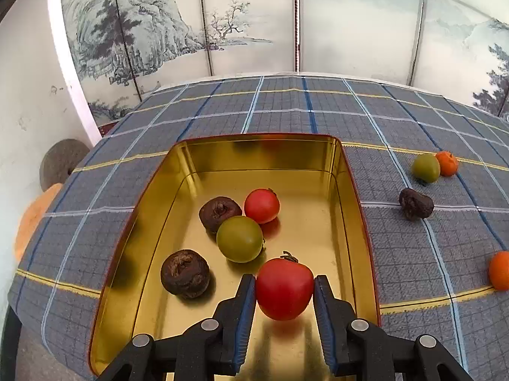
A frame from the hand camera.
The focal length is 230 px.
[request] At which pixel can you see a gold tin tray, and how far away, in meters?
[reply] [352, 207], 0.18 m
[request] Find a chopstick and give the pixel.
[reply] not in frame
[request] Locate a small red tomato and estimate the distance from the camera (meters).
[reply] [262, 205], 0.19 m
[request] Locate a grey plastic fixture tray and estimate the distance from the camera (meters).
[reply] not in this picture
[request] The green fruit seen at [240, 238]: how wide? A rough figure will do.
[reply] approximately 0.04 m
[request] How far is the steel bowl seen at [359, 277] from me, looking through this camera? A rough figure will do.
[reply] not found
